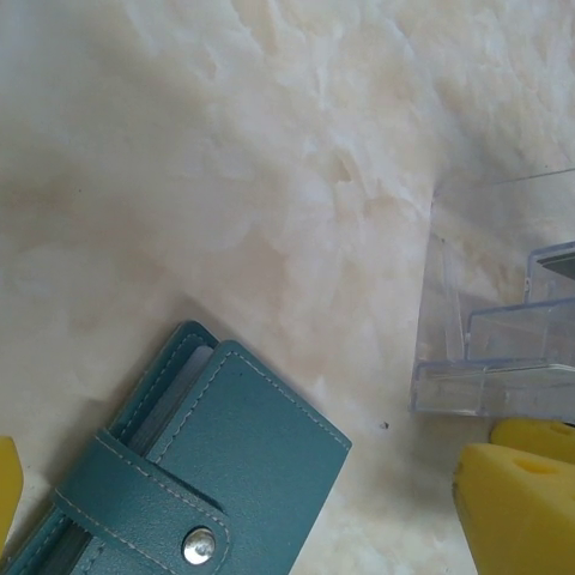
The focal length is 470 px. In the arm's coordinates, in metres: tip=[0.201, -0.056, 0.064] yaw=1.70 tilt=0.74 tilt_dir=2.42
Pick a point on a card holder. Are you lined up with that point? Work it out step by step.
Card holder: pixel (218, 467)
Where the gripper would land if lowered straight down: (143, 414)
Error right in the picture ≈ 0.018 m
Error up in the picture ≈ -0.015 m
Picture right, in the arm's axes = (cos(yaw), sin(yaw)) = (cos(1.70), sin(1.70)) = (-0.129, 0.992)
Picture up, in the arm's axes = (-sin(yaw), cos(yaw)) = (-0.992, -0.129)
Move = error right · picture right + error up · picture up = 0.018 · (-0.129, 0.992) + (-0.015) · (-0.992, -0.129) = (0.013, 0.020) m
Goal = tip + move = (0.201, -0.056) + (0.013, 0.020) = (0.214, -0.036) m
Length of the move = √(0.013² + 0.020²) = 0.024 m
Lined up (within 0.02 m)? 0.024 ≥ 0.02, so no
